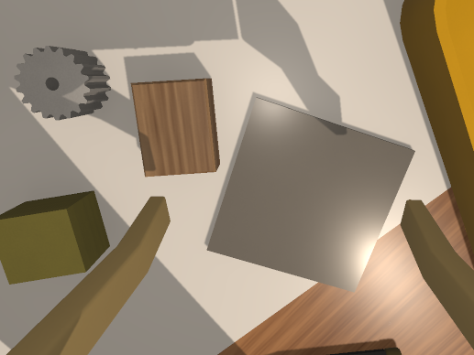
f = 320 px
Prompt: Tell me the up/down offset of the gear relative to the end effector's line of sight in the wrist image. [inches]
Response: 1.8 inches up

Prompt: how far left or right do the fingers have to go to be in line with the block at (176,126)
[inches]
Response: 2.1 inches left

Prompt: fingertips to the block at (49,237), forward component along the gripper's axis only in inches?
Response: around 0.3 inches

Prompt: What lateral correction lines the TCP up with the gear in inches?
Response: 4.0 inches left

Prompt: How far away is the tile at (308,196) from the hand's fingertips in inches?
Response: around 1.9 inches

